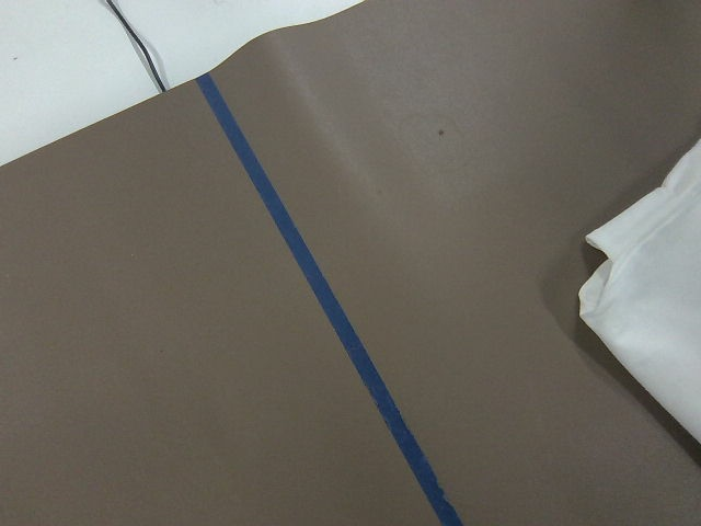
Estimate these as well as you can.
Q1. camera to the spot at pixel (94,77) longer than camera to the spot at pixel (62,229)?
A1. Yes

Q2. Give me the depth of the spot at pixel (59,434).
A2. 28.6 cm

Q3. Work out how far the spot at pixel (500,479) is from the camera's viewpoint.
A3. 28.3 cm

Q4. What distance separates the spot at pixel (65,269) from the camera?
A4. 31.2 cm

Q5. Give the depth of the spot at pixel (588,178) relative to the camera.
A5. 33.4 cm

